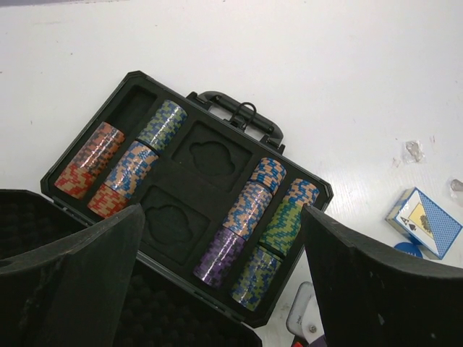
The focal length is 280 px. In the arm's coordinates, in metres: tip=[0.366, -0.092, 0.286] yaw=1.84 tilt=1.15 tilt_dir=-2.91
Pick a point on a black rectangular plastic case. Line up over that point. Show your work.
Black rectangular plastic case: pixel (190, 189)
Where the gripper would land: (213, 238)
Gap right in the picture ≈ -0.031 m
Gap up in the picture ≈ 0.062 m
Picture right, in the arm's axes = (cos(yaw), sin(yaw)) = (cos(1.84), sin(1.84)) = (-0.266, 0.964)
Picture up, in the arm's axes = (-sin(yaw), cos(yaw)) = (-0.964, -0.266)
Move = gap right · picture right + gap up · picture up = -0.031 · (-0.266, 0.964) + 0.062 · (-0.964, -0.266) = (-0.052, -0.046) m
Target = tip + move = (0.366, -0.092) + (-0.052, -0.046) = (0.314, -0.138) m
Length of the move = √((-0.052)² + (-0.046)²) = 0.069 m
Lined up already (within 0.02 m)? 0.069 ≥ 0.02, so no
